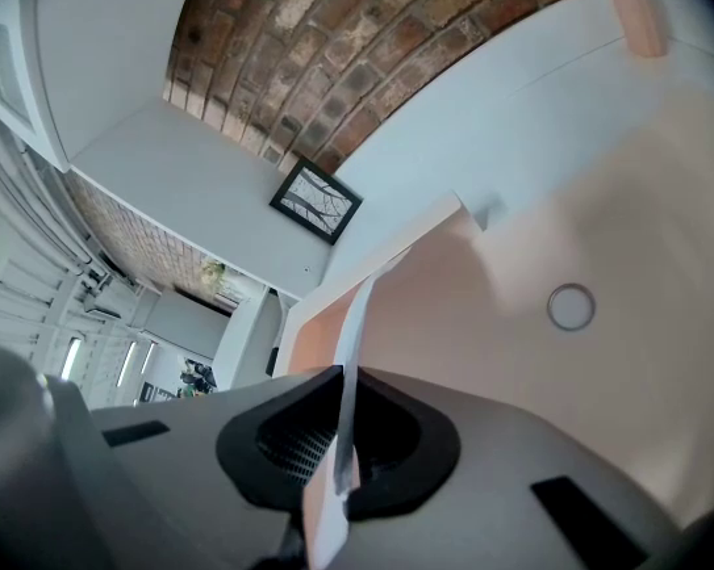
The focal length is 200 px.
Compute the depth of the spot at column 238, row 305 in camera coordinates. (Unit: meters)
Maybe 1.529 meters.
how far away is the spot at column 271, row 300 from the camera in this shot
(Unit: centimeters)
It's 86.1 centimeters away.
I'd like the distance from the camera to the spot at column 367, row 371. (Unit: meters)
Close to 0.102 meters.
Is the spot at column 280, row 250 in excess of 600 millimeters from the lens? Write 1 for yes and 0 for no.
0
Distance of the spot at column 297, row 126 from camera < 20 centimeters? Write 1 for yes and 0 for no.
0
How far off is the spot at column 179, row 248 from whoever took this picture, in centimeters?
Its depth is about 90.9 centimeters.
